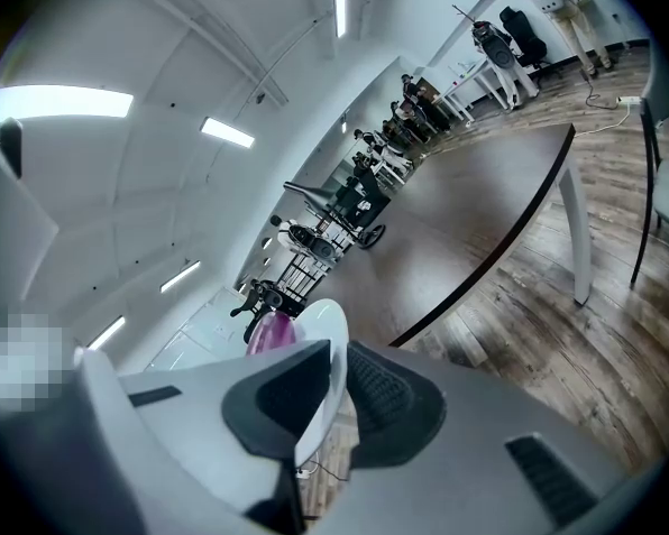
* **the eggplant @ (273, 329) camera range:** 16.8 cm
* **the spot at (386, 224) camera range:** 76.7 cm
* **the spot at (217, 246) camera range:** 445.1 cm
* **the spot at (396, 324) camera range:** 33.8 cm
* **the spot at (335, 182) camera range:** 476.5 cm
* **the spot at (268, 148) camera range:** 336.8 cm
